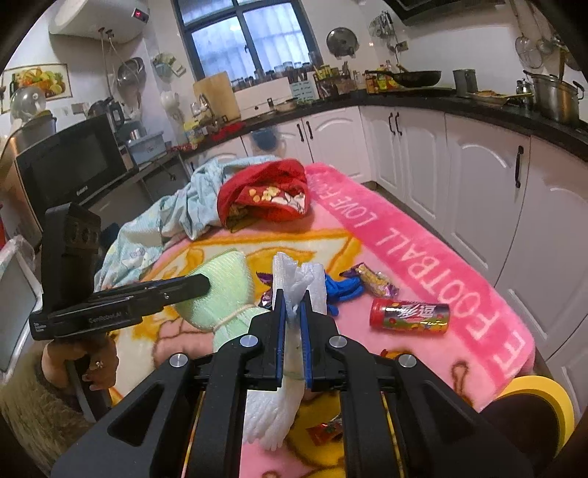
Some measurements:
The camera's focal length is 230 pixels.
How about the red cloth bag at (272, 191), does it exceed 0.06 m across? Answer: yes
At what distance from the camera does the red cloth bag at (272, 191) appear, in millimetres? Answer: 430 mm, roughly.
